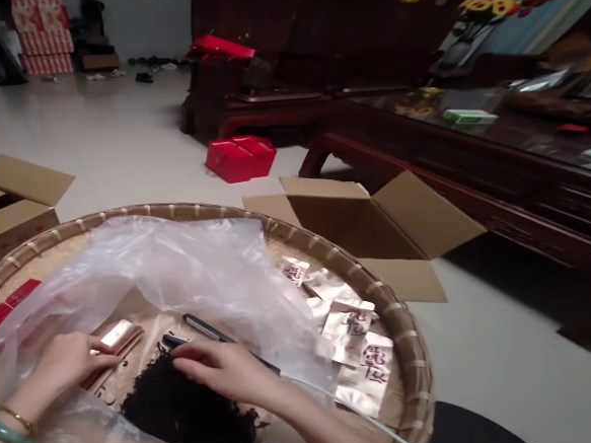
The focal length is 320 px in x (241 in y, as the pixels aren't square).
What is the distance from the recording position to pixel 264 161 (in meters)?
1.834

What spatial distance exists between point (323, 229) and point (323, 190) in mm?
225

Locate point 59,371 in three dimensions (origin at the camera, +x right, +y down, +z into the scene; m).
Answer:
(-0.237, 0.213, 0.258)

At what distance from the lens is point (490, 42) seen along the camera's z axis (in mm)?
3059

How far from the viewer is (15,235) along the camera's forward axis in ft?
2.253

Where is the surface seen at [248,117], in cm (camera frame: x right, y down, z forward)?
(-27.9, -80.3, 198.1)

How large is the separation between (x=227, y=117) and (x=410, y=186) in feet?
3.795

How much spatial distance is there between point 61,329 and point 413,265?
910mm

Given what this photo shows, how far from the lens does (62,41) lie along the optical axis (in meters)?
3.492

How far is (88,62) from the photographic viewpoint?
12.447 ft

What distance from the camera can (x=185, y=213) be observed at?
27.58 inches

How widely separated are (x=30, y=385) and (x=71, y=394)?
0.292 feet

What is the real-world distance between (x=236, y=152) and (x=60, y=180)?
3.412ft

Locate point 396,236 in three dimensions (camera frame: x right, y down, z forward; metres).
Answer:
(0.272, 0.064, 1.139)

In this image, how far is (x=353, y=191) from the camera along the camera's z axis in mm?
1410

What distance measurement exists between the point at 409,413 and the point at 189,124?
97.51 inches

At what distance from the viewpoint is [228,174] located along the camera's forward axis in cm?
176.8

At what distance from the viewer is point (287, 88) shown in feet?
7.064
